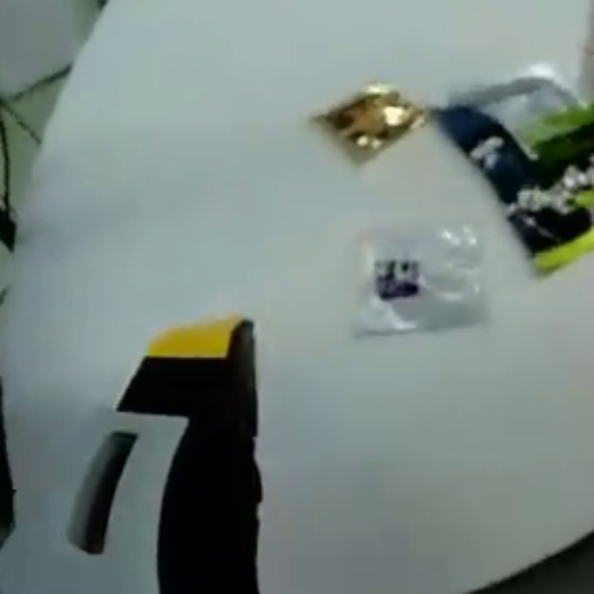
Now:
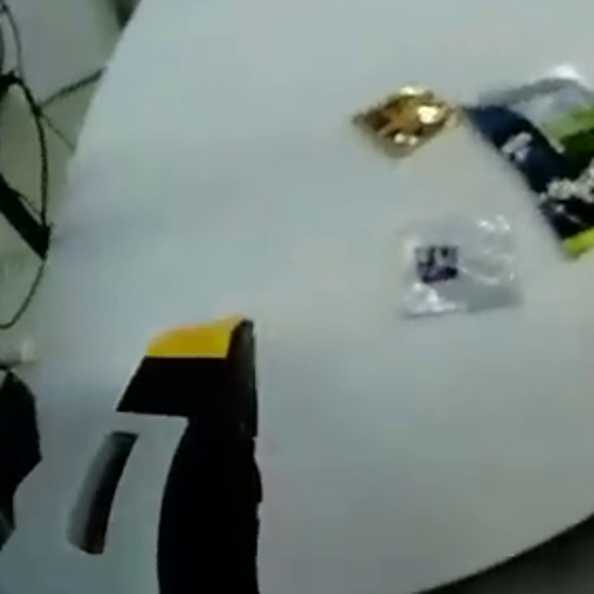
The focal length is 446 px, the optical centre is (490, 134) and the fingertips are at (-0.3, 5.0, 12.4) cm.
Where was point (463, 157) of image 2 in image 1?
[429, 162]
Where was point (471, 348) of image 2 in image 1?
[439, 364]
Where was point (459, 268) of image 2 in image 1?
[420, 284]
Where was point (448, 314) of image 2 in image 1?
[408, 333]
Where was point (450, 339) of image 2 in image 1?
[414, 356]
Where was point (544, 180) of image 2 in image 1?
[515, 189]
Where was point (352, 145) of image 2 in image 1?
[315, 146]
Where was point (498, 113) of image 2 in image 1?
[467, 116]
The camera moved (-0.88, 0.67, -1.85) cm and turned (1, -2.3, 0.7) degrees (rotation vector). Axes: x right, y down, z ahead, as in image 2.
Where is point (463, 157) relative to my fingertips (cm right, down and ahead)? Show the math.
Match in image 1: (429, 162)
Lens distortion: small
With the camera's turn undone = (429, 162) rotated by (-1, 2.3, -0.7) degrees = (447, 170)
Disparity in x = 447 − 463 = -16 px
Pixels from centre = 447 − 490 = -43 px
Depth = (focal length × move right − pixels from centre × move ahead) / disparity = (446 × (-0.88) − (-43) × (-1.85)) / (-16) = (-392.48 − 79.55) / (-16) = -472.03 / (-16) = 29.5 cm
Right of the camera = (x − centre x) × depth / focal length = (463 − 490) × 29.5 / 446 = -1.8 cm
Down from the camera = (y − centre y) × depth / focal length = (157 − 134) × 29.5 / 446 = 1.5 cm
Offset = (right, down, depth) − fingertips = (-1.8, 1.5, 29.5) − (-0.3, 5.0, 12.4) = (-1.5, -3.5, 17.1) cm
Between the fingers? no
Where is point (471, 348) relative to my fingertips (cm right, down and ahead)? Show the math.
Match in image 1: (439, 364)
Lens distortion: too large to triangulate
Depth ≈ 20.5 cm
Right of the camera ≈ -1.0 cm
Down from the camera ≈ 10.7 cm
Offset = (right, down, depth) − fingertips = (-1.0, 10.7, 20.5) − (-0.3, 5.0, 12.4) = (-0.7, 5.7, 8.1) cm
Between the fingers? no
